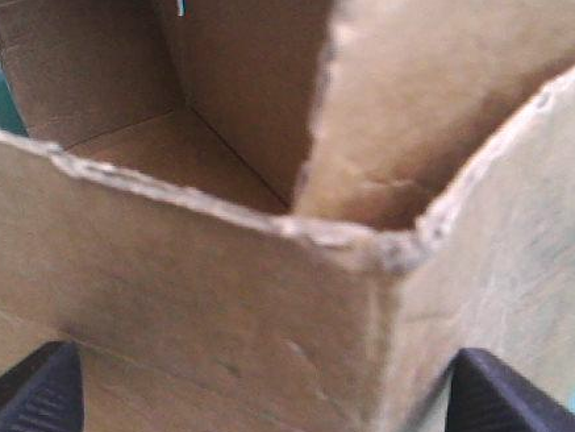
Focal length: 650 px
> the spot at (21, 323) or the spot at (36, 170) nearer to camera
spot at (36, 170)
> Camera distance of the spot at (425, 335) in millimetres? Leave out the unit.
100
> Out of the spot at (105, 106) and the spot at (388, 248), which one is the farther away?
spot at (105, 106)
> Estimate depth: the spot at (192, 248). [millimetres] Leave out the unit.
93
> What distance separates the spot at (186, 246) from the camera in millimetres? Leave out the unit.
93
